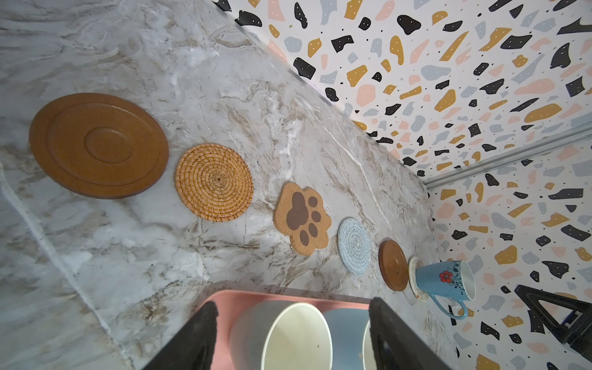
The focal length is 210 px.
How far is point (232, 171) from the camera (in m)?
0.30
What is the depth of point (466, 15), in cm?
39.2
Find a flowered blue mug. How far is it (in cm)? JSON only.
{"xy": [445, 279], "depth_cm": 47.8}
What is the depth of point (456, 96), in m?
0.53
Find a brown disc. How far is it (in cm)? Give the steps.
Pixel: (99, 145)
Edges: (82, 194), (114, 96)
Size in pixels = √((114 − 82)² + (194 − 96)²) = 103 px
Physical size ≈ 10.8 cm
Depth = focal length × physical size ÷ size in pixels = 210 × 10.8 ÷ 103 = 22.0 cm
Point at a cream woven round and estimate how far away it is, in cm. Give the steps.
Pixel: (212, 174)
Edges: (214, 143), (214, 221)
Size in pixels = 221 − 143 = 78 px
Physical size ≈ 10.4 cm
Depth = focal length × physical size ÷ size in pixels = 210 × 10.4 ÷ 78 = 28.0 cm
